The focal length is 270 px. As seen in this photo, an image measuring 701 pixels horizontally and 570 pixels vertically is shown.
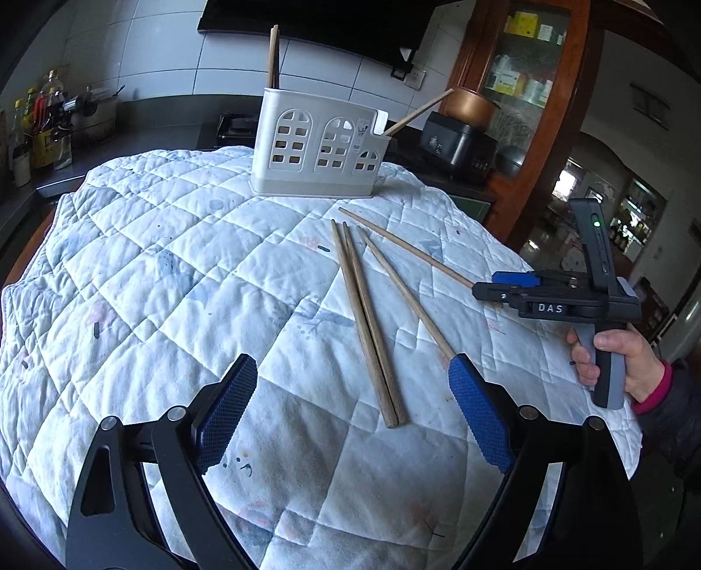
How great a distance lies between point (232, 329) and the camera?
0.17 metres

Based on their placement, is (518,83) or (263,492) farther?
(518,83)

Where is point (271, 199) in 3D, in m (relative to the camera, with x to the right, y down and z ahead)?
(-0.108, -0.111, 0.334)

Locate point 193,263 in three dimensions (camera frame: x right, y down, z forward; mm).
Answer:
(-137, -17, 201)

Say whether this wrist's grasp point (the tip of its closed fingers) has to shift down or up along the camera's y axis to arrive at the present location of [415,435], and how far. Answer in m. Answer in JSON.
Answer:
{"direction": "down", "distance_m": 0.057}

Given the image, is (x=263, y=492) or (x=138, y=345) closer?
(x=263, y=492)

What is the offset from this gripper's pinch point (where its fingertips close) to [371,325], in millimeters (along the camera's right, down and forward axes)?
(13, -4, 70)

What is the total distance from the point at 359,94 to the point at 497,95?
684 mm

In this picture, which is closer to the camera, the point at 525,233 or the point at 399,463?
the point at 399,463

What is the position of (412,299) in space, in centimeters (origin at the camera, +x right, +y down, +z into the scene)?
(5.3, 1.4, 23.9)

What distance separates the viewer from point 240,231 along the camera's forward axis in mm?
253

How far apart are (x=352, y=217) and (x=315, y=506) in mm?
316

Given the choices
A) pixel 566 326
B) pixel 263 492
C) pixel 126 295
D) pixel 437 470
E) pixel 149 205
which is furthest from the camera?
pixel 566 326

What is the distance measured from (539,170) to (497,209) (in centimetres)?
27.0

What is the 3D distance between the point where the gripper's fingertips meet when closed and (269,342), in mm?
67

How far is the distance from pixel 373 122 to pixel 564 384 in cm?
40.4

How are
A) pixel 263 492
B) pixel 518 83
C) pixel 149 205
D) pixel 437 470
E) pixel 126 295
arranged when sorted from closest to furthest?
pixel 263 492 < pixel 437 470 < pixel 126 295 < pixel 149 205 < pixel 518 83

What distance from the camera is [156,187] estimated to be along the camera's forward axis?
0.28 m

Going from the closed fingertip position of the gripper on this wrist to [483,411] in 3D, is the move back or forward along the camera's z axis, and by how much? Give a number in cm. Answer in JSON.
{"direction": "back", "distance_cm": 5.2}

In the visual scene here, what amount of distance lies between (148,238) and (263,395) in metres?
0.20

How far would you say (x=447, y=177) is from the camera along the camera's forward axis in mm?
925

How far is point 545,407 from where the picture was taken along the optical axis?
0.586 feet

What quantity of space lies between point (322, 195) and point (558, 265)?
169.74 inches

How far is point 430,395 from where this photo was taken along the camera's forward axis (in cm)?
16.8

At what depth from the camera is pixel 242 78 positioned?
73.6 cm

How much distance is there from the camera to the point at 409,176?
2.046 feet

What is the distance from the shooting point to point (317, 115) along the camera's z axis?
28.8 cm
